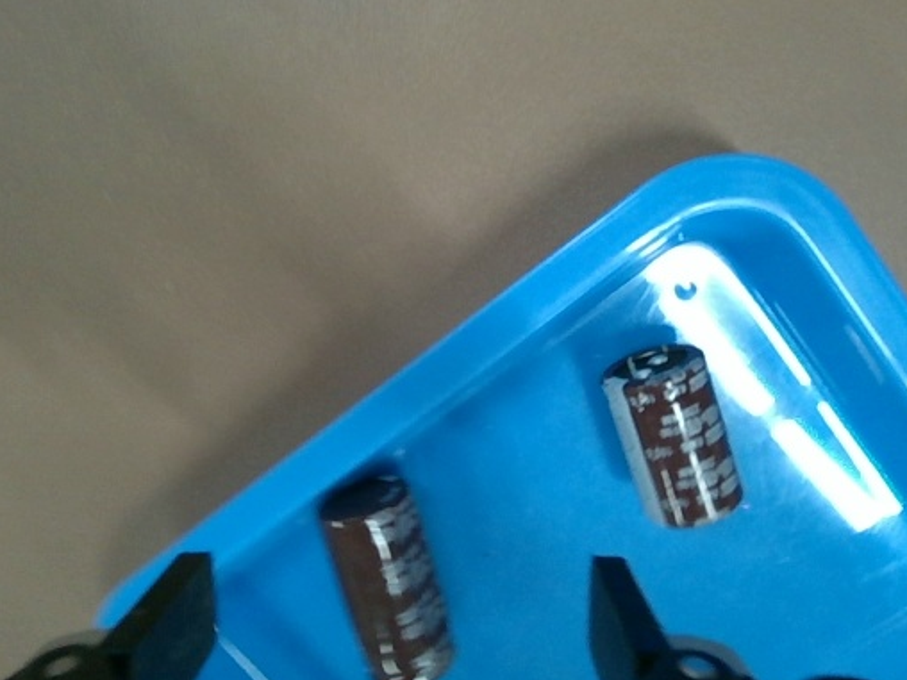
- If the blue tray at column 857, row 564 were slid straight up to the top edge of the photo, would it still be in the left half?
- No.
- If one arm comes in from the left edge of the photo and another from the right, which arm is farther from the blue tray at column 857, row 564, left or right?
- Left.
